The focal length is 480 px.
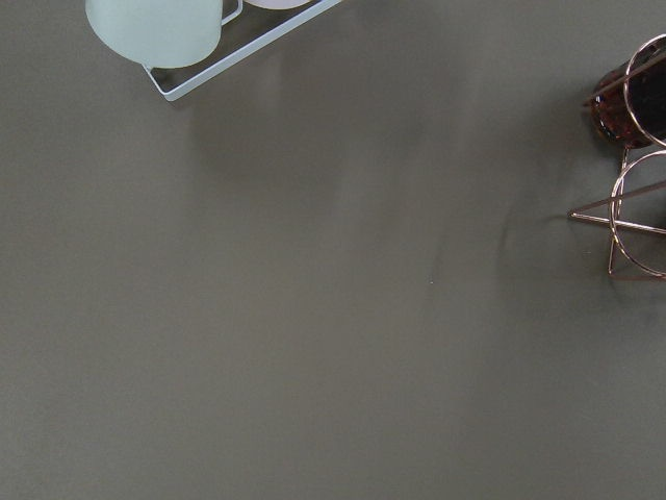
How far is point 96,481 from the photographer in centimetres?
35.2

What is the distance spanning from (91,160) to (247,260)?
137mm

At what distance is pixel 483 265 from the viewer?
0.373m

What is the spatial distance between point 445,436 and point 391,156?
0.713ft

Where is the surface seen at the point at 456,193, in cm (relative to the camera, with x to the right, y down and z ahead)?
(9.5, -4.6, 37.3)

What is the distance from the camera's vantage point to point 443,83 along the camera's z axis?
375mm

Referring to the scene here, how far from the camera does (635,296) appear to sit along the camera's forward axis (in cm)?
37.8

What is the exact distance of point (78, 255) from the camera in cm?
35.7

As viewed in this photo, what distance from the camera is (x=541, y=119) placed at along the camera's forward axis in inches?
14.89

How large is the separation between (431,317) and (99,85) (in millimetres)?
304

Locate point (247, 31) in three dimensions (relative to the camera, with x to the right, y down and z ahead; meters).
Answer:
(-0.066, -0.168, 0.367)

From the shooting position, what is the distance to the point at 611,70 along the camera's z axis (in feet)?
1.252

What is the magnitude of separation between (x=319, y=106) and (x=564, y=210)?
0.676 feet

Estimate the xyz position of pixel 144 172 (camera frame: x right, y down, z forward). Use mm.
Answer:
(-141, -60, 361)

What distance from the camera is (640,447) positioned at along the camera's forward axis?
37.5 centimetres

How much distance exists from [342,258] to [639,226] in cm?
23.4

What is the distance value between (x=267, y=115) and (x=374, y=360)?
0.665ft

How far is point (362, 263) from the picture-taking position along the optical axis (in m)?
0.368
